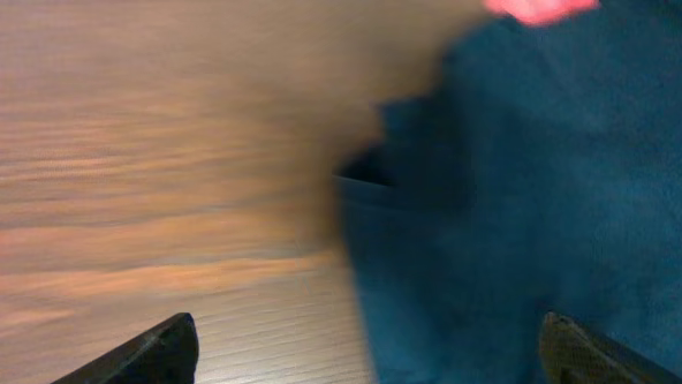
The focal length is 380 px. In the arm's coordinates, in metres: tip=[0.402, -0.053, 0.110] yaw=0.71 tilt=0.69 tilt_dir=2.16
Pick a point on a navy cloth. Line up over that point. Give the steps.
Navy cloth: at (538, 200)
Where the gripper would land: (344, 322)
Error right in the image ≈ 0.110 m
Error up in the image ≈ 0.069 m
Image right, in the arm's axes = (cos(yaw), sin(yaw)) = (cos(0.71), sin(0.71)) = (0.758, 0.652)
Image up, in the arm's axes = (-sin(yaw), cos(yaw)) = (-0.652, 0.758)
Move = error right · image right + error up · image up = 0.110 · (0.758, 0.652) + 0.069 · (-0.652, 0.758) = (0.038, 0.124) m
New position = tip + move = (0.402, -0.053) + (0.038, 0.124) = (0.440, 0.071) m
Distance to move = √(0.038² + 0.124²) = 0.130 m
Lined up before moving (within 0.02 m)? 0.130 ≥ 0.02, so no
